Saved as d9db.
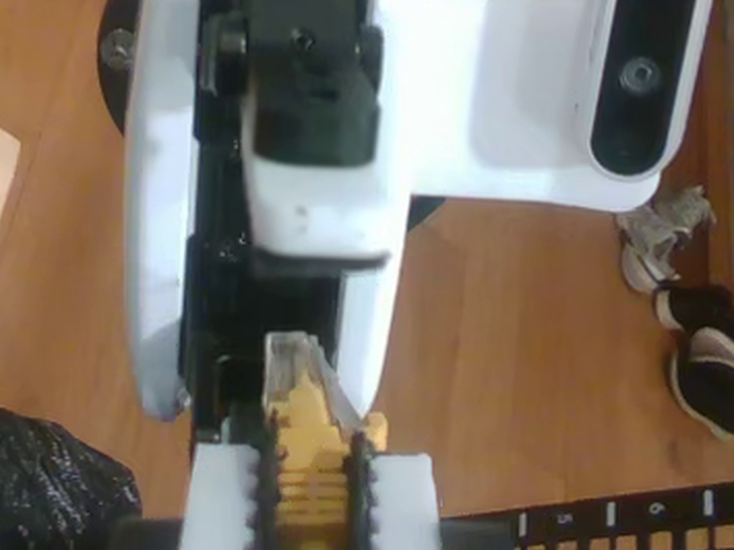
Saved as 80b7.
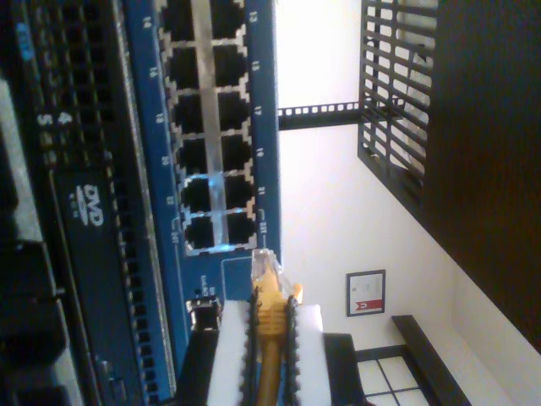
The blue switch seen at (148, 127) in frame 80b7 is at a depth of 0.5 feet.
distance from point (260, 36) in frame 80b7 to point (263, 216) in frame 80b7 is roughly 0.2 feet
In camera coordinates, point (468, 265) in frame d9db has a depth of 8.0 feet.
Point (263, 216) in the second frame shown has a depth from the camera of 0.6 feet.
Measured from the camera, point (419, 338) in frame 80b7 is 16.2 feet away.
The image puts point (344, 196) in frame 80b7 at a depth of 14.4 feet.
